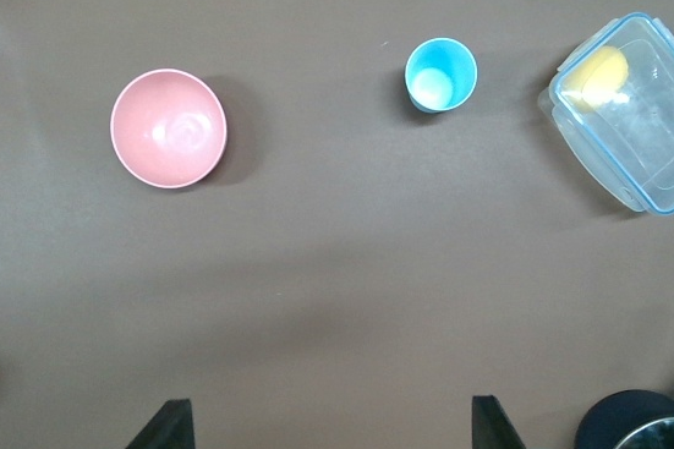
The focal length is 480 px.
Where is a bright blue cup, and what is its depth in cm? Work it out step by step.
Location: (440, 72)
Edges: (440, 38), (440, 111)
Size in the image = 111 - 38 = 73 px
Actual size ~ 8.5 cm
Distance = focal length * actual size / size in the image = 480 * 8.5 / 73 = 55.9 cm
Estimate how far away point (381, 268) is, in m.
0.600
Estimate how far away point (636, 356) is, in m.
0.609
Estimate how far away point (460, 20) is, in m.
0.572
